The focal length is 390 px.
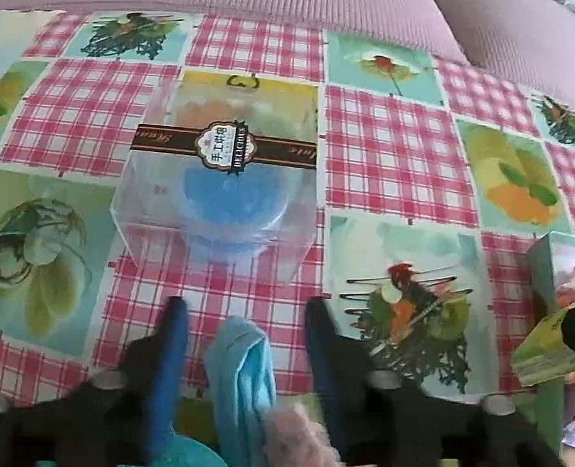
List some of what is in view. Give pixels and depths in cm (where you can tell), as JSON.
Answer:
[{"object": "clear plastic box", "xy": [223, 198]}, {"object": "light blue face mask", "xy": [245, 375], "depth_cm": 13.1}]

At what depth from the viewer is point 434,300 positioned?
235 millimetres

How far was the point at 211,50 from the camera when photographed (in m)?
0.32

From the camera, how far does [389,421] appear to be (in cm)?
7.2

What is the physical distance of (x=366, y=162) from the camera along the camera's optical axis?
0.28 meters

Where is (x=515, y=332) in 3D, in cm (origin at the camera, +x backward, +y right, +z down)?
(-23.2, 16.2, 7.1)

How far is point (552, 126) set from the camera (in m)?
0.36

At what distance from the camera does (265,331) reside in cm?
21.1

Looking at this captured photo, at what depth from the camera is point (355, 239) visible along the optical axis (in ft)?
0.82

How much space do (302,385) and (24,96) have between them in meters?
0.31

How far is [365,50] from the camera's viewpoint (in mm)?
348

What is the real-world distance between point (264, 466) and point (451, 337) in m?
0.15

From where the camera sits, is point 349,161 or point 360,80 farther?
point 360,80

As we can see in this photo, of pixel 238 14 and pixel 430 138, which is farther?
pixel 238 14

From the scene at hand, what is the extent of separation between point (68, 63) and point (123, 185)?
0.21 metres

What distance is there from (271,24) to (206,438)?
0.36m

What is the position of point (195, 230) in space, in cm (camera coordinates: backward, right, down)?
(-18.3, -4.4, -0.1)

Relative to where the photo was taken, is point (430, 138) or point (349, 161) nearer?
point (349, 161)
